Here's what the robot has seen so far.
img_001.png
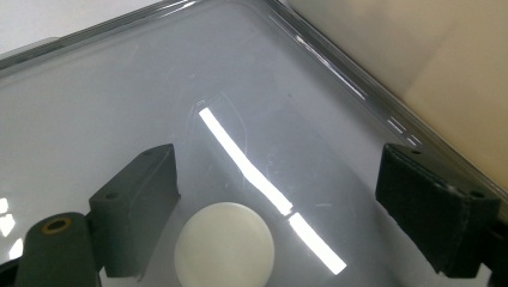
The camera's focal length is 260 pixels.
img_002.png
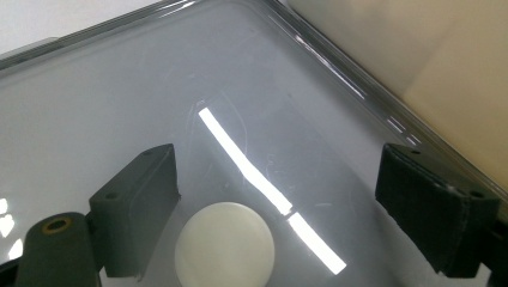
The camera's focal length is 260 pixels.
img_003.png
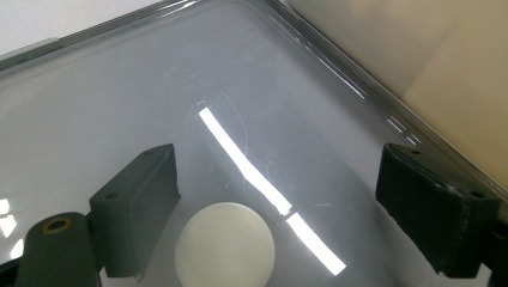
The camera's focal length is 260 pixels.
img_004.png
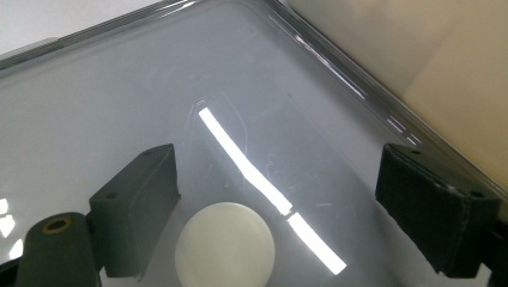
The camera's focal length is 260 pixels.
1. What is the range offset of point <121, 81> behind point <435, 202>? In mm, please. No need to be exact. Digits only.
72
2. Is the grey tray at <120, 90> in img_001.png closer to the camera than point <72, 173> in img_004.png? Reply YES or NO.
NO
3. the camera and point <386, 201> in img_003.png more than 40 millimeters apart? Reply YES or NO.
YES
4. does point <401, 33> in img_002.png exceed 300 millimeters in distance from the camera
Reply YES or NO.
NO
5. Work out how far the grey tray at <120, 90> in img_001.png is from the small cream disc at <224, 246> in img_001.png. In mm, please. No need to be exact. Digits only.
97
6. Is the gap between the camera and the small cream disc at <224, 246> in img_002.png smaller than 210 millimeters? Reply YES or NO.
YES
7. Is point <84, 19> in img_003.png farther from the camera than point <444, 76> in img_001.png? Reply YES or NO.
YES
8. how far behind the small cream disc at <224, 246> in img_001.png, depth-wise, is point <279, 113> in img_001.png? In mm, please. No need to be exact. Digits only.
33
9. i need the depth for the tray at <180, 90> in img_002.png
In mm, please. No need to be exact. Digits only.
135
